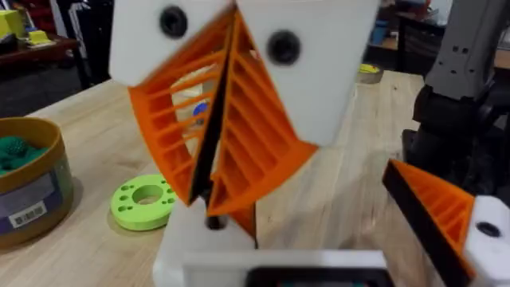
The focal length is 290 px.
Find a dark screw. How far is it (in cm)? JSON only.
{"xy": [172, 19], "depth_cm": 11.9}
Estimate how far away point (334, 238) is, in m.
0.350
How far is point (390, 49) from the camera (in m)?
1.765
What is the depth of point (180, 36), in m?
0.118
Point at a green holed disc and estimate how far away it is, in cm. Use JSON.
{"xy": [144, 198], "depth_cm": 39.0}
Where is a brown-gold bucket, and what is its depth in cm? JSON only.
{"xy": [36, 186], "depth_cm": 30.3}
